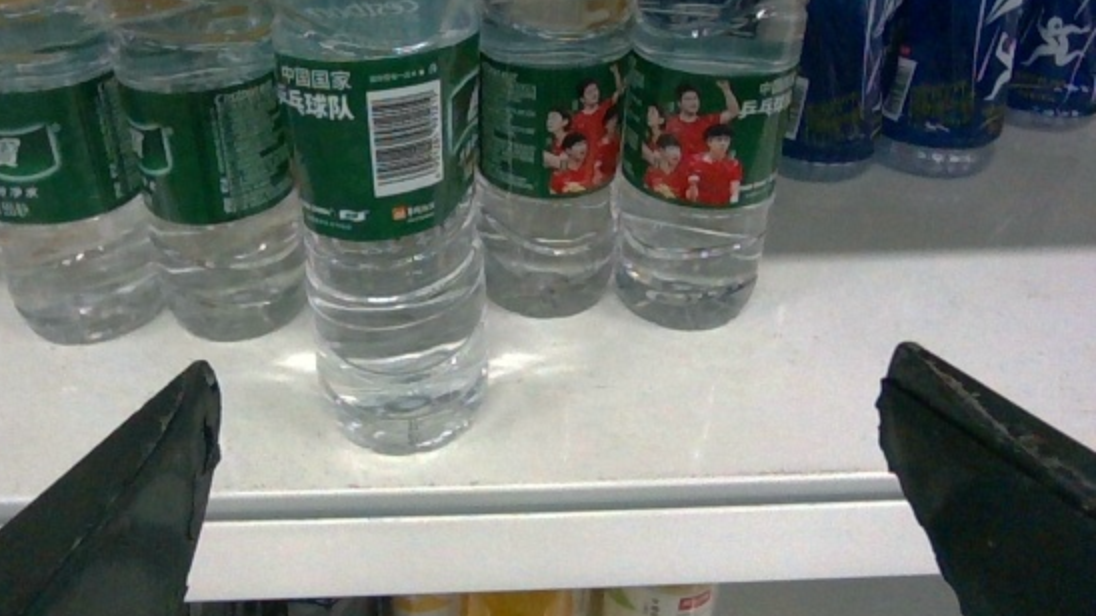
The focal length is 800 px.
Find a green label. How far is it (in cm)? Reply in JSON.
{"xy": [383, 127], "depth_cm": 21.3}
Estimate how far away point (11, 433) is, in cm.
28.8
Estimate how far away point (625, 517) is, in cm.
26.3
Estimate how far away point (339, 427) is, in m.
0.287
